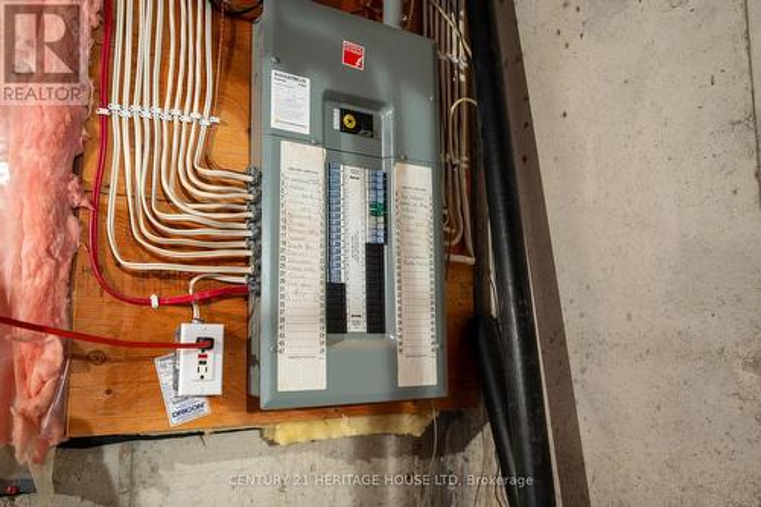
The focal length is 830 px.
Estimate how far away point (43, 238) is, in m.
1.276
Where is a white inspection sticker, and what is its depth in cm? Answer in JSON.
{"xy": [302, 270], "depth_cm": 135.2}
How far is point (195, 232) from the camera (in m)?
1.371
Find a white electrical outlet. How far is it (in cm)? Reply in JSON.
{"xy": [200, 361], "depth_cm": 134.2}
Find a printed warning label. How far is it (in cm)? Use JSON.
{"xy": [289, 102], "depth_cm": 138.0}
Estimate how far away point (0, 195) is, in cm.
126.4
